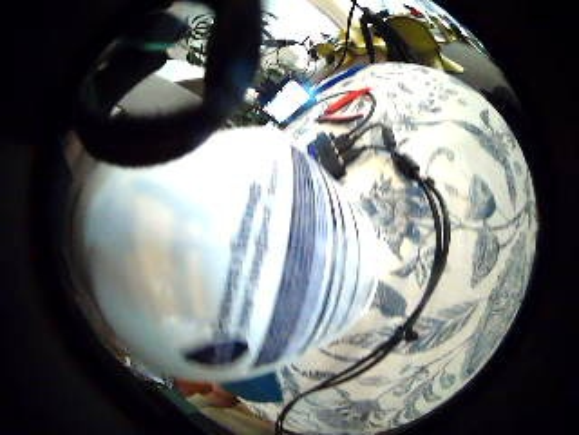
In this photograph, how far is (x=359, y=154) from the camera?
0.490 ft

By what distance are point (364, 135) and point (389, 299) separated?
18.5 centimetres

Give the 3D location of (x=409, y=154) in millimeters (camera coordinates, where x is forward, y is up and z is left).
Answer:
(102, 54, -114)

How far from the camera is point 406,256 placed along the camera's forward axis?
0.272ft

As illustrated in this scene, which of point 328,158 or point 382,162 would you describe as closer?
point 382,162

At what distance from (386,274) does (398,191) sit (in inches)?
2.88

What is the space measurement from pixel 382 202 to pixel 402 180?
2.8cm

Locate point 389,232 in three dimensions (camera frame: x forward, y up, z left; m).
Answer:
(0.100, -0.020, -0.081)

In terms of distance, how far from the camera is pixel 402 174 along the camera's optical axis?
0.104 m

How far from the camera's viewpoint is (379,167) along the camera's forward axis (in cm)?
12.6

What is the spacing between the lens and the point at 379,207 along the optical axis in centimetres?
11.4

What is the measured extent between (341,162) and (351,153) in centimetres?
1.9

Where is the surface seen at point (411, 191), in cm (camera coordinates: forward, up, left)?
(9.4, 1.6, -10.2)

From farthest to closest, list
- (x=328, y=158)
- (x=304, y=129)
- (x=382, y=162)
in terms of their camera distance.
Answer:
1. (x=304, y=129)
2. (x=328, y=158)
3. (x=382, y=162)

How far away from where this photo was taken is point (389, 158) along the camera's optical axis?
11.8 cm

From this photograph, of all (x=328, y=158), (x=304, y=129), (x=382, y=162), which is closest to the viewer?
(x=382, y=162)

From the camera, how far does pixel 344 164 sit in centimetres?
15.8

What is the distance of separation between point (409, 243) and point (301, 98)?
1.278ft

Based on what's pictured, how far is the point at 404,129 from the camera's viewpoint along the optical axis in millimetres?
110

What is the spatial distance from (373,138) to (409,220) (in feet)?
0.356

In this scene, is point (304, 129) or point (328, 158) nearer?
point (328, 158)

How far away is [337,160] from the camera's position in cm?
15.9
